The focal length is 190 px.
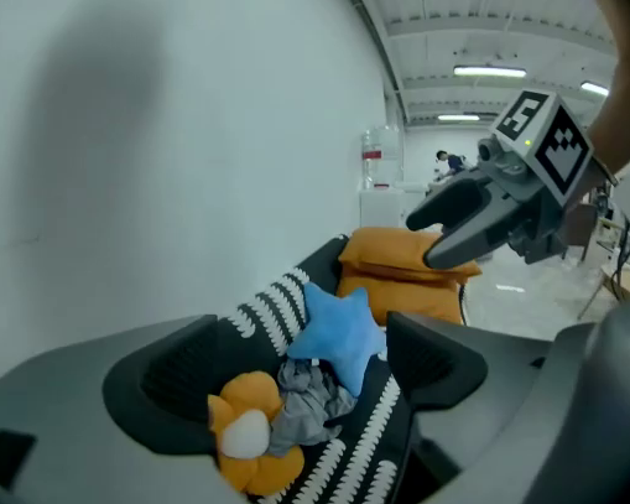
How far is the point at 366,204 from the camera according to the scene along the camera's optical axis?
52.45 inches

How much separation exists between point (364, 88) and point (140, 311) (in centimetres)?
195.3

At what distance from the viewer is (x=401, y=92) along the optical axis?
2733 mm

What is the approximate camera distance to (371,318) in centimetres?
64.2

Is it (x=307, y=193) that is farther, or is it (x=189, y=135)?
(x=307, y=193)

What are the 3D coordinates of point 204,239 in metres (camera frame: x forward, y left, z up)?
(0.386, 0.250, 0.023)

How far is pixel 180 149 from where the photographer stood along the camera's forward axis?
287 mm

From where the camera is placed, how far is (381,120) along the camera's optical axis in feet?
6.063

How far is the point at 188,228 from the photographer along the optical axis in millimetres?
347

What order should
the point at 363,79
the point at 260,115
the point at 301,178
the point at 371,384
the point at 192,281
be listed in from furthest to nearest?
the point at 363,79
the point at 301,178
the point at 371,384
the point at 260,115
the point at 192,281

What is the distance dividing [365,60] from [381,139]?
1072 millimetres

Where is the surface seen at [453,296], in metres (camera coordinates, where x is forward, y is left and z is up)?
(0.705, -0.579, -0.202)

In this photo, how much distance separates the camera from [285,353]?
55.0 cm

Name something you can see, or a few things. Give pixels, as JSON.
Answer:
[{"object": "shorts", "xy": [306, 400]}]

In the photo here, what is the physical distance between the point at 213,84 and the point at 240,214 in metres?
0.338

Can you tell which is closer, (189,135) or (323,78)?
(189,135)

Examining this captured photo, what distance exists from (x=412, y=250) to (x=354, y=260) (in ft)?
0.813

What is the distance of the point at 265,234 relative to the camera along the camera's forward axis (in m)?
0.556
